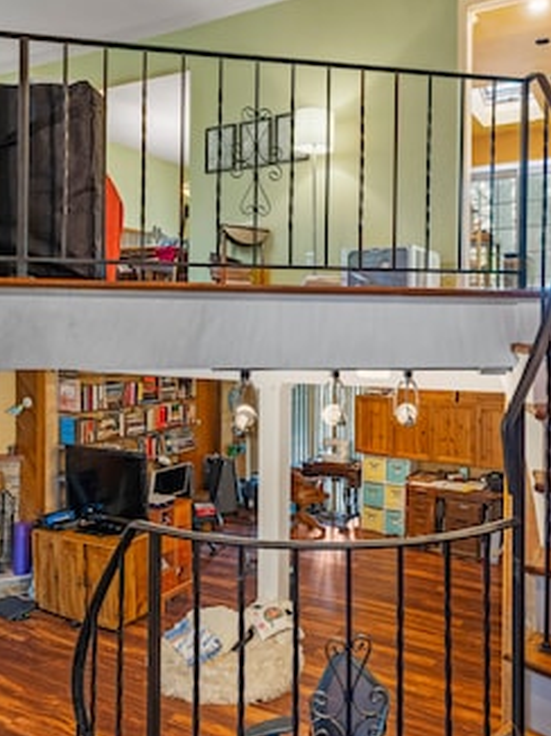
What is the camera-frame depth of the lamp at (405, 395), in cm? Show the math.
Edges: (406, 370), (405, 427)
Physical size across the line of sight: about 39.9 cm
Size in the image = sqrt((406 - 405)^2 + (427 - 370)^2) = 57 px
Focal length: about 670 px
Depth = focal length * physical size / size in the image = 670 * 39.9 / 57 = 469.0 cm
